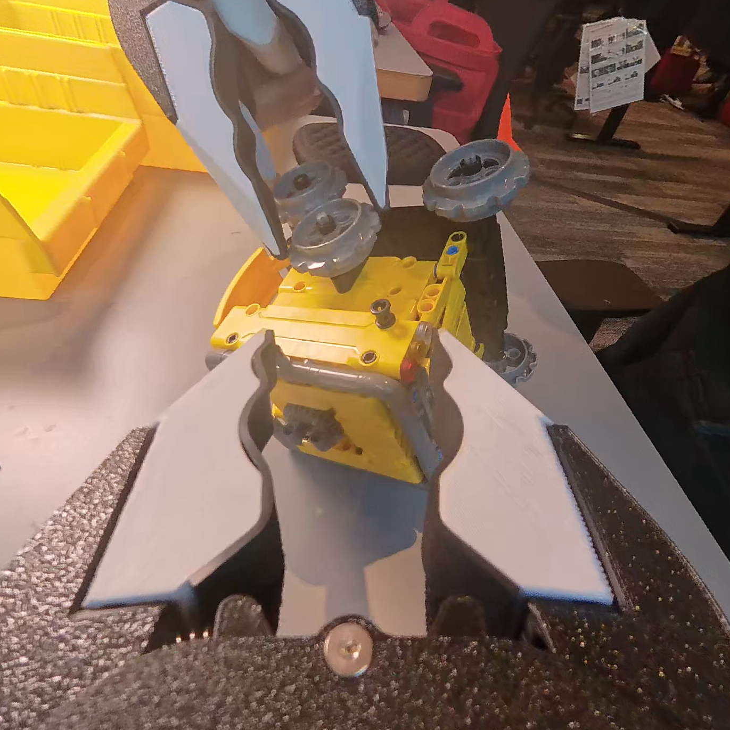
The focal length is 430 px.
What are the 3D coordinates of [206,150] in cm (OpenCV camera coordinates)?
(-6.2, -8.2, 16.9)

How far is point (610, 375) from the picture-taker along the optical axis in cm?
34.2

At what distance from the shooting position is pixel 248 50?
0.204m

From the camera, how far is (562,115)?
11.188 ft

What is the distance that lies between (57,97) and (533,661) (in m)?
0.499

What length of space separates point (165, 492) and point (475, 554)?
5.4 cm

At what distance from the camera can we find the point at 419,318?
16.4 cm

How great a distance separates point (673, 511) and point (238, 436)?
26.6cm

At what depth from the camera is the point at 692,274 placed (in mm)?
1972

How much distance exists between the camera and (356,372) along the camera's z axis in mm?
146

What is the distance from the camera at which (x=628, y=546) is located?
0.068 metres

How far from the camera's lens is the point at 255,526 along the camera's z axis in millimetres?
70

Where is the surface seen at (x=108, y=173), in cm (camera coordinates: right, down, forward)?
(-19.4, -14.3, 32.7)

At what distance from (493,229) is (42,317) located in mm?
284

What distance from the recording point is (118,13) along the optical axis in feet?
0.558

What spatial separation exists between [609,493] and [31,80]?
49.7cm

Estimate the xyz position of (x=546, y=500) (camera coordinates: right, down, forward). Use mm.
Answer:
(32, 25, 76)
